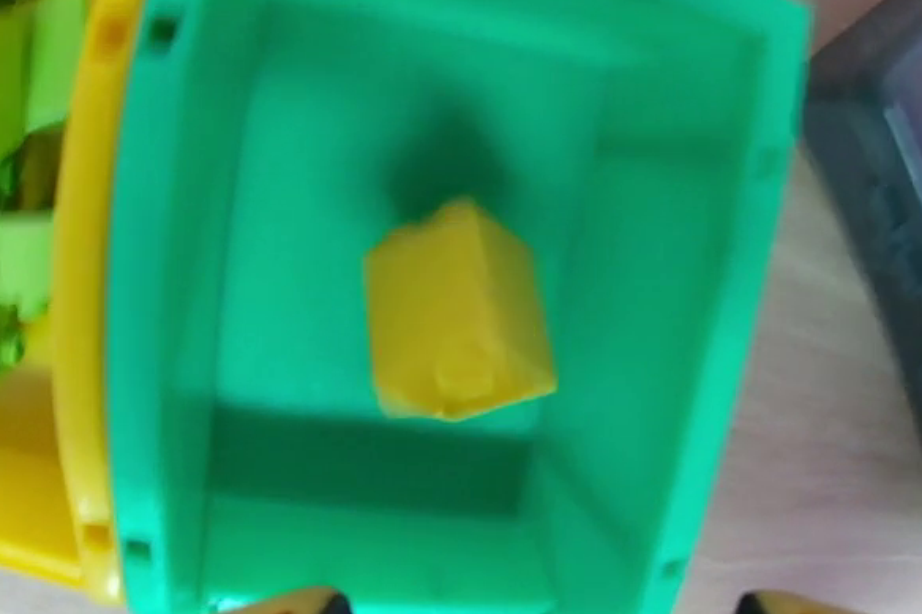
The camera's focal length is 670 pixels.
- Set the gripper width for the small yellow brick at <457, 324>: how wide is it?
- 39 millimetres
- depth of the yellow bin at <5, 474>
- Around 142 millimetres.
